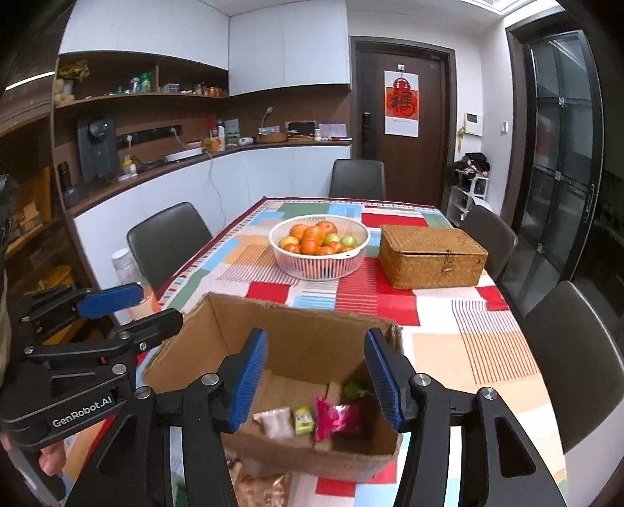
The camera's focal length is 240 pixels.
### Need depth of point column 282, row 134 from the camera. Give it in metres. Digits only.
1.82

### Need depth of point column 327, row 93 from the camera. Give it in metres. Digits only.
1.71

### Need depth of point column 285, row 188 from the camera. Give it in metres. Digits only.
1.96

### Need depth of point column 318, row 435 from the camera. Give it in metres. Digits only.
0.25

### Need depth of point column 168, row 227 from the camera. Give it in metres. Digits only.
0.81

